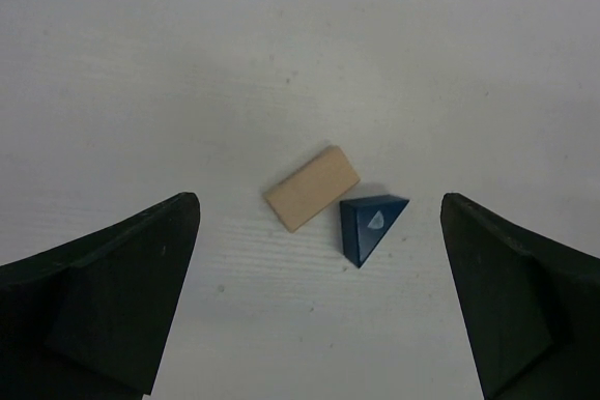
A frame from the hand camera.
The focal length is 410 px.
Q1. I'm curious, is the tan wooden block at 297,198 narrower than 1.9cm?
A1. no

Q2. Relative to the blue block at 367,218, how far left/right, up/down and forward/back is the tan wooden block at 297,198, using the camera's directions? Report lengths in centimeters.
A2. 4.5cm left, 1.3cm up, 0.1cm back

